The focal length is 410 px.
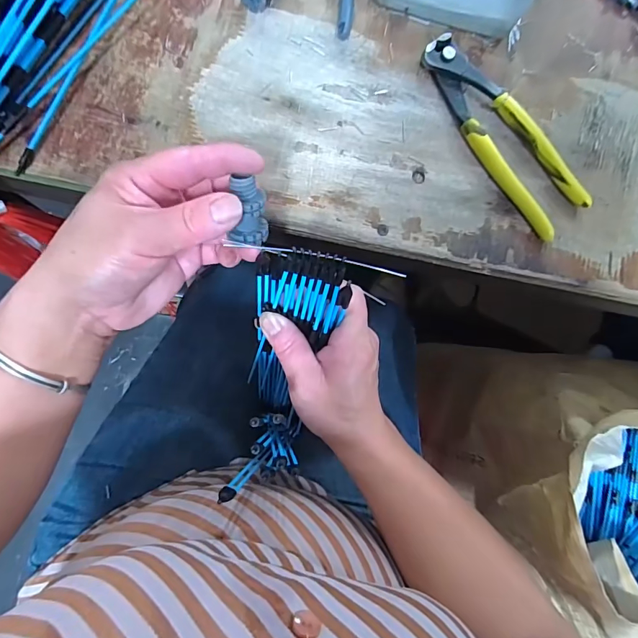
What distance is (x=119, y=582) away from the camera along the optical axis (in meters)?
0.171

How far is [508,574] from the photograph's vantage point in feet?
0.869

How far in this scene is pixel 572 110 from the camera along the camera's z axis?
1.068 ft

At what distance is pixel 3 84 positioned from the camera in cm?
24.2

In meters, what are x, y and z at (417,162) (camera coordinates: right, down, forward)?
(0.073, -0.116, 0.301)

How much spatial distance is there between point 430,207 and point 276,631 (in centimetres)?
26.6

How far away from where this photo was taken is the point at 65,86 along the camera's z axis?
0.868 feet

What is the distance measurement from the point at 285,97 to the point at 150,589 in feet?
0.990

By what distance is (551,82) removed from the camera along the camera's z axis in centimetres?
32.4

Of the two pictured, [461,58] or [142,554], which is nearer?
[142,554]

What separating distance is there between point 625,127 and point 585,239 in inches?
4.13

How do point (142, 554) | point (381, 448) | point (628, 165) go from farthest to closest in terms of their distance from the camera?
1. point (628, 165)
2. point (381, 448)
3. point (142, 554)

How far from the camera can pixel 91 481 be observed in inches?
14.26

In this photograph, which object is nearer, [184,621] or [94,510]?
[184,621]

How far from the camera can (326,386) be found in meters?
0.255

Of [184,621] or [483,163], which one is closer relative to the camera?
[184,621]

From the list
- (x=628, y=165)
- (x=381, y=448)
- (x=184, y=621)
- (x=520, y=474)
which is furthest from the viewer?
(x=520, y=474)

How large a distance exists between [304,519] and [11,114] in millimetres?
321

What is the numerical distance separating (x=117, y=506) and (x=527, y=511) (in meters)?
0.359

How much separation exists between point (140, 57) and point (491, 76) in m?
0.260

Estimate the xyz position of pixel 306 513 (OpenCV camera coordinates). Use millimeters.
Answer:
(-9, 136, 284)

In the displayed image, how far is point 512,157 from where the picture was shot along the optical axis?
31.3 centimetres

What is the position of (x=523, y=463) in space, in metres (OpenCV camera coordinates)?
(0.220, 0.155, 0.438)
